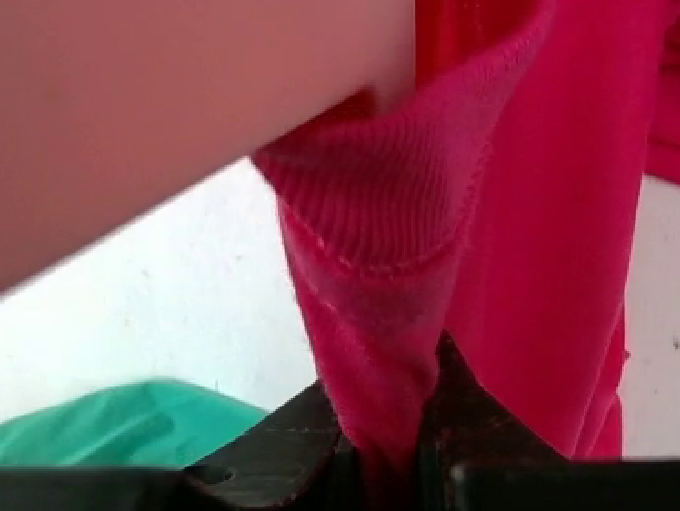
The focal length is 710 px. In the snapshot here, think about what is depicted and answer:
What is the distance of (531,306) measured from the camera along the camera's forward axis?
0.572 ft

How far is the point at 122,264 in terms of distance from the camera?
37.3 centimetres

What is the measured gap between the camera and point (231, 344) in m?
0.338

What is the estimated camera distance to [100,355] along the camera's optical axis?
15.79 inches

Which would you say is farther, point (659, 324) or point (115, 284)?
point (115, 284)

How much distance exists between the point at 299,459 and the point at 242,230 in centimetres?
24.2

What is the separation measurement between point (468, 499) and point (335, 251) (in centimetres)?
5.5

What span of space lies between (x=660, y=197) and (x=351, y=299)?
156mm

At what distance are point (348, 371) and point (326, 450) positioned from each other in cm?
1.2

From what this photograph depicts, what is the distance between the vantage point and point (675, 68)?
0.621 ft

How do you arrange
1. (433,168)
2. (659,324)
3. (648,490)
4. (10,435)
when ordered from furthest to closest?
(10,435) → (659,324) → (433,168) → (648,490)

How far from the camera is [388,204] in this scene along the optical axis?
0.085 meters

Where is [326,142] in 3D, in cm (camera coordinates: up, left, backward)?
(1.3, 0.1, -8.1)

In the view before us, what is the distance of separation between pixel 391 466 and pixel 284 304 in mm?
227

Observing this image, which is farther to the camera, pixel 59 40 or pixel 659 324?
pixel 659 324

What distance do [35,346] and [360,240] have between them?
1.312 ft

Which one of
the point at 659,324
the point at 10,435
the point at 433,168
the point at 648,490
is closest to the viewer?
the point at 648,490

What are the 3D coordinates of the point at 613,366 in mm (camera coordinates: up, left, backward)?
(-35, -87, -218)

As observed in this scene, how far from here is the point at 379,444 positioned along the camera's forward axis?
0.088 meters

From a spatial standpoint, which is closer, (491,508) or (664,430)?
(491,508)

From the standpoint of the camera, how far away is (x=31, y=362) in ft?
1.458

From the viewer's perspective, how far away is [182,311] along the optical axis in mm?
354

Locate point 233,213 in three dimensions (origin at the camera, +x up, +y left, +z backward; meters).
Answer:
(0.018, 0.046, -0.319)
